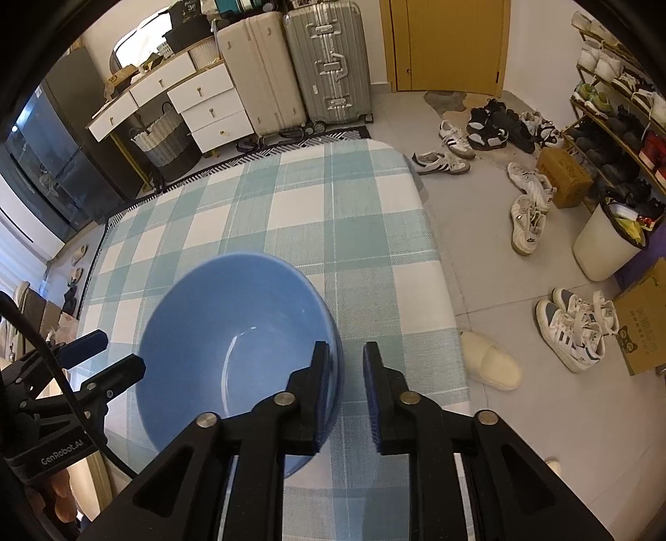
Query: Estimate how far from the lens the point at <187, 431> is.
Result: about 0.061 metres
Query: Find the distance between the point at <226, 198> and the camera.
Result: about 0.407 metres
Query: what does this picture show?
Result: a black gripper reaches over a table with a checked cloth and a blue basin on it, in a room with suitcases and lots of shoes on the floor.
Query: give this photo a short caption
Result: gripper over a blue basin
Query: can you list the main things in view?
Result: there's a blue basin, a checked tablecloth, black gripper jaws, two suitcases, white drawers, a fridge, a door, a shoe rack, shoes, a bin and cardboard boxes.
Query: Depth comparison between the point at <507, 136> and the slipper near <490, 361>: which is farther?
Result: the point at <507, 136>
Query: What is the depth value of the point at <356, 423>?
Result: about 0.228 metres
